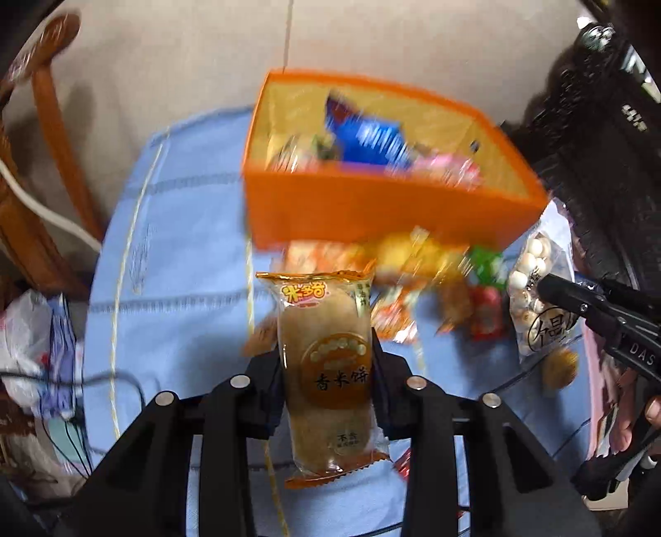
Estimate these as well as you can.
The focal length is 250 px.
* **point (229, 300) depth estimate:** 23cm
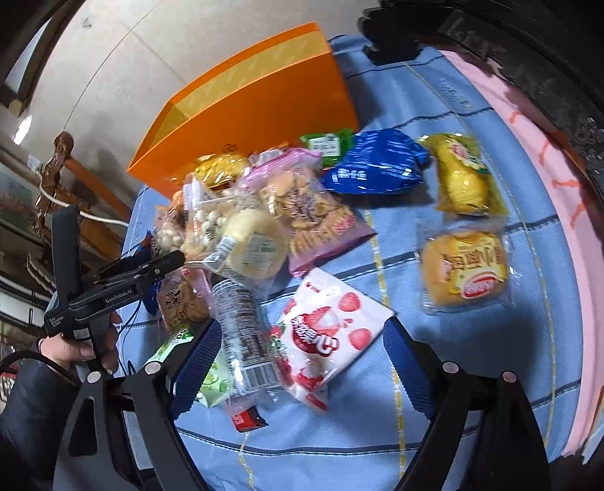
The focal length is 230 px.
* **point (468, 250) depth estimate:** 13cm
